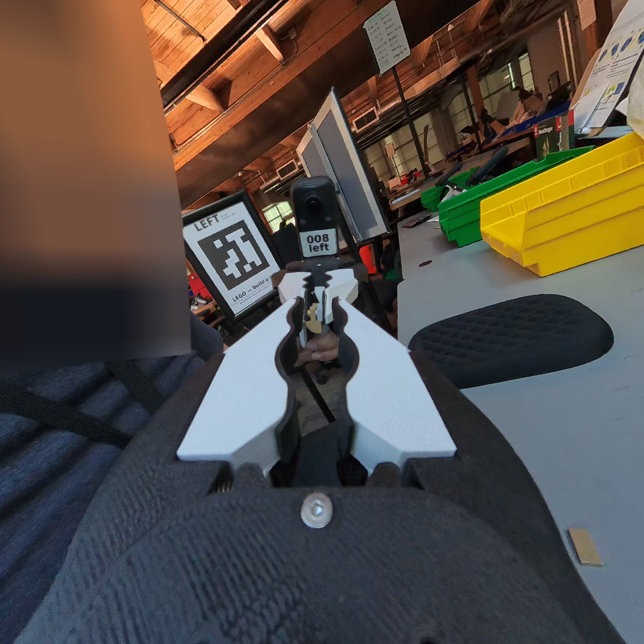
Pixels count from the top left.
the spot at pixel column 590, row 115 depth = 78.2 cm.
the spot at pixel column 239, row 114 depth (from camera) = 453.7 cm.
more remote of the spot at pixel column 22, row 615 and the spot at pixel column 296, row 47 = The spot at pixel column 296, row 47.
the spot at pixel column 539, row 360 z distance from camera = 24.5 cm.
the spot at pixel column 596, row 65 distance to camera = 82.9 cm.
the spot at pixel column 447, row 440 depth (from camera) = 6.6 cm.
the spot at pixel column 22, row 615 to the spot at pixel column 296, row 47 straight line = 575.2 cm.
